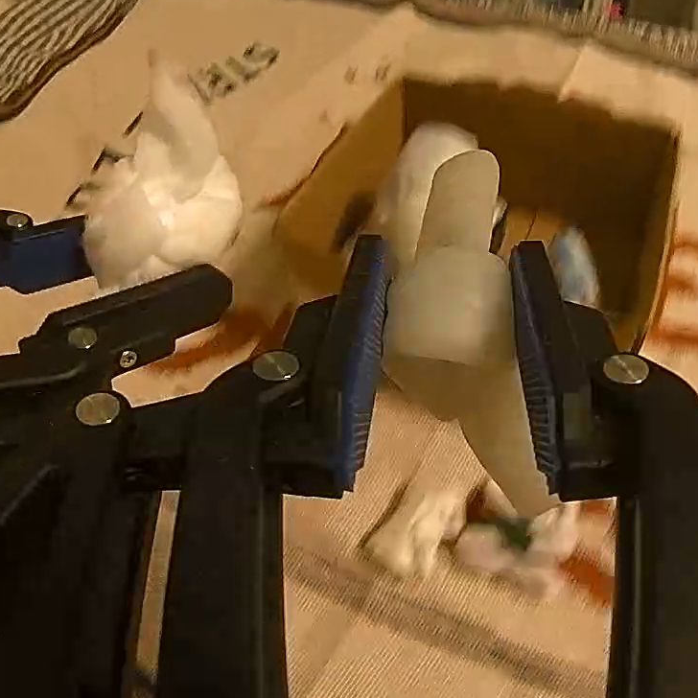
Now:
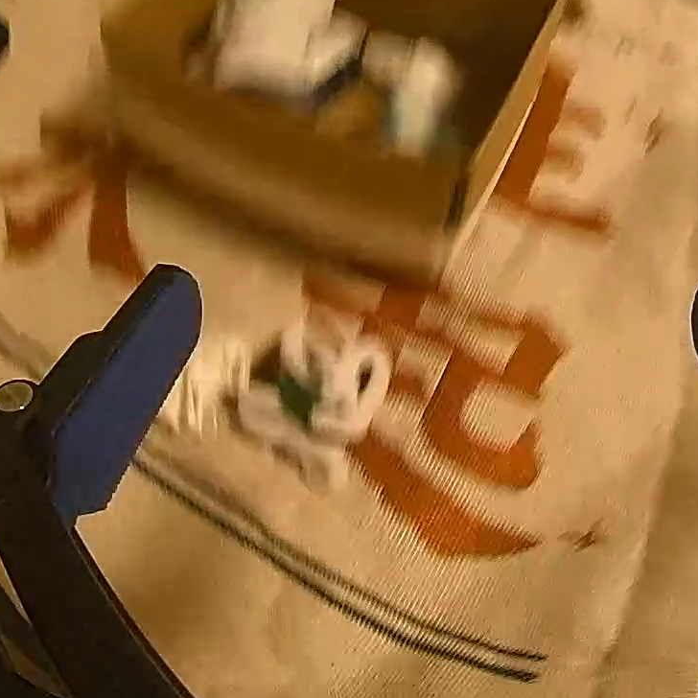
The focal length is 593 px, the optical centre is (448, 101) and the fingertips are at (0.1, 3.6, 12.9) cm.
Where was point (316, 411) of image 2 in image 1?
[533, 540]
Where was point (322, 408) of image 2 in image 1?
[536, 537]
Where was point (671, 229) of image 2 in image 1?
out of view
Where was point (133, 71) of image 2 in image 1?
[303, 265]
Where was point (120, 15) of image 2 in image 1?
[293, 219]
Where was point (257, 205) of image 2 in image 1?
[443, 375]
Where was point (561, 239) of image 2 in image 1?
[692, 357]
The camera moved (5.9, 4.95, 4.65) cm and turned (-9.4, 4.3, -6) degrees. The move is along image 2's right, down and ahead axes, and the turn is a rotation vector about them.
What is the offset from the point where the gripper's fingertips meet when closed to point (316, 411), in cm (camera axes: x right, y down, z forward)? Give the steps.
Same point in image 1: (533, 540)
Lens distortion: too large to triangulate
Estimated depth ~ 22.2 cm
Right of the camera ~ -5.6 cm
Down from the camera ~ 13.2 cm
Offset = (right, down, depth) - fingertips = (-5.6, 13.2, 22.2) - (0.1, 3.6, 12.9) = (-5.7, 9.6, 9.3) cm
If I closed now, would that point be between the fingertips? no
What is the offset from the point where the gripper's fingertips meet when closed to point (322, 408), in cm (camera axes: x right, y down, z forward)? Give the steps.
Same point in image 1: (536, 537)
Lens distortion: too large to triangulate
Estimated depth ~ 22.5 cm
Right of the camera ~ -5.4 cm
Down from the camera ~ 13.1 cm
Offset = (right, down, depth) - fingertips = (-5.4, 13.1, 22.5) - (0.1, 3.6, 12.9) = (-5.5, 9.5, 9.6) cm
If I closed now, would that point be between the fingertips? no
